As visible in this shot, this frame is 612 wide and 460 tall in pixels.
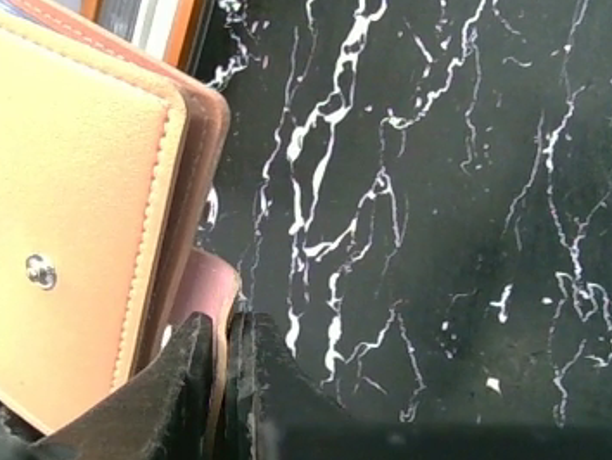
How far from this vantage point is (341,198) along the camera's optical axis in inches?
14.43

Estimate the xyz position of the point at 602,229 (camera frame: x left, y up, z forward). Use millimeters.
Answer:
(-111, 0, 263)

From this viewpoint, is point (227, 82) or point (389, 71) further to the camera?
point (227, 82)

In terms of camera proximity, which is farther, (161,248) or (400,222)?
(400,222)

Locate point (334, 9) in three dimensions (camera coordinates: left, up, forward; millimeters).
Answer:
(-15, 122, 381)

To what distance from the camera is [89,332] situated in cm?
15.1

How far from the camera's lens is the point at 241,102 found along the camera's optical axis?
441 millimetres

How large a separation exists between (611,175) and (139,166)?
199 mm

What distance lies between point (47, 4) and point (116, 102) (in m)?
0.04

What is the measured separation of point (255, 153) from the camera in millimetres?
426

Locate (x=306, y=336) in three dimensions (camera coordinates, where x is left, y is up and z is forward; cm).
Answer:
(0.0, -5.9, 37.9)

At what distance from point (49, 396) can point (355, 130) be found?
9.29 inches

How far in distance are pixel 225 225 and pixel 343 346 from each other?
0.13 metres

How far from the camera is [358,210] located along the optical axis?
1.169 ft

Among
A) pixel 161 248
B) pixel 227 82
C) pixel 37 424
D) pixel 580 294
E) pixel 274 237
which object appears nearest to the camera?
pixel 161 248

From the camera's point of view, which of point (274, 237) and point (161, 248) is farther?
point (274, 237)

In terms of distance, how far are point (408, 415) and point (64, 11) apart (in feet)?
0.81

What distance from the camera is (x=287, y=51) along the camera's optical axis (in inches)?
16.12

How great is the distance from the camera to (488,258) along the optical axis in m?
0.30

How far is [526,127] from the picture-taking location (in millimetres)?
290

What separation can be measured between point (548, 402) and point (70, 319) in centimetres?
19.8

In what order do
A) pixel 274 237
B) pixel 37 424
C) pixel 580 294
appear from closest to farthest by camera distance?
pixel 37 424 → pixel 580 294 → pixel 274 237

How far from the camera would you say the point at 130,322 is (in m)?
0.14
